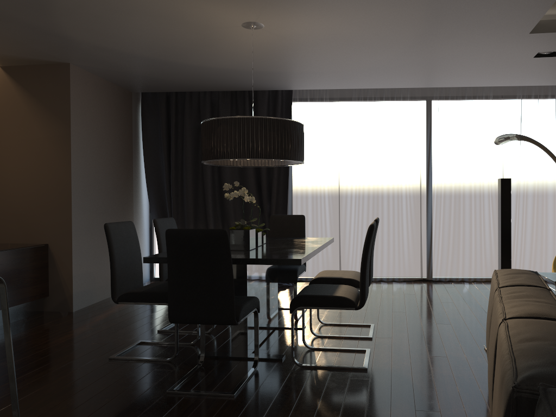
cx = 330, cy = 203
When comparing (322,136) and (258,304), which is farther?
(322,136)

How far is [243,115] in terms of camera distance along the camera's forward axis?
6.30 m

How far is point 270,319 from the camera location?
13.1 feet

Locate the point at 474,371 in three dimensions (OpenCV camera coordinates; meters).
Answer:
(0.94, 1.09, 3.11)

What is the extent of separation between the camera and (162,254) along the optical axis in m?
3.20

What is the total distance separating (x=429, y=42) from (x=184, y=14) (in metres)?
2.06

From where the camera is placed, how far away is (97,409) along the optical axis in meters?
2.58

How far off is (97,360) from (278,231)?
205 centimetres

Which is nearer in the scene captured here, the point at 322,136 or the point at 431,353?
the point at 431,353

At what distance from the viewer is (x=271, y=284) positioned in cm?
401

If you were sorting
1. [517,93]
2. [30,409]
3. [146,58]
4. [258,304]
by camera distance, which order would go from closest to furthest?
[30,409], [258,304], [146,58], [517,93]

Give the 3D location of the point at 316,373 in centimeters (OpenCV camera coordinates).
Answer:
(-9, 110, 308)

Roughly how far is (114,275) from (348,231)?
353cm

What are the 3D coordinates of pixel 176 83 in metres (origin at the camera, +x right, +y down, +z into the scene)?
(-1.82, -1.42, 5.64)

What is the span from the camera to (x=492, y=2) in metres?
3.36

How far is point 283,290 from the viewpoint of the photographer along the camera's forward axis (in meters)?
5.86

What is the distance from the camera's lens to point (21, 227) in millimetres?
4875

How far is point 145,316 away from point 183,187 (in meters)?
2.12

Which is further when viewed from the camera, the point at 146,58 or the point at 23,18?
the point at 146,58

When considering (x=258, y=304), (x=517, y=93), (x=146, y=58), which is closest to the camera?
(x=258, y=304)

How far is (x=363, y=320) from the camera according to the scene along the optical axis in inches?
174

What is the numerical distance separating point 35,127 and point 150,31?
1897 millimetres

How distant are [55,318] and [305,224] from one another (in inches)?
122
